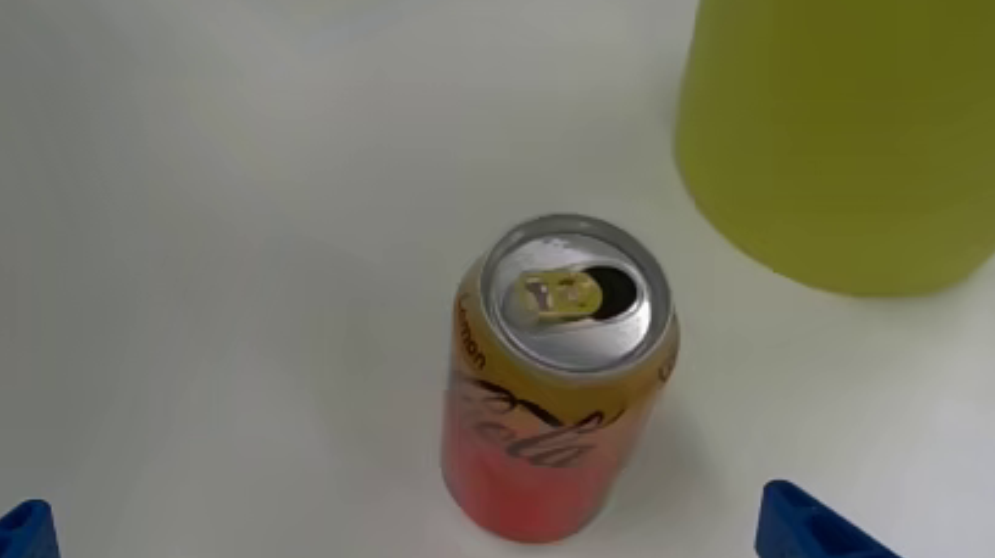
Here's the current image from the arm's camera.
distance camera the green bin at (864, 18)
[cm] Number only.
30.9
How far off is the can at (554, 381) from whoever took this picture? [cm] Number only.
25.7
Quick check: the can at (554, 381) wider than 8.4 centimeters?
Nope
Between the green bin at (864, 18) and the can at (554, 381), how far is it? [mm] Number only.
163
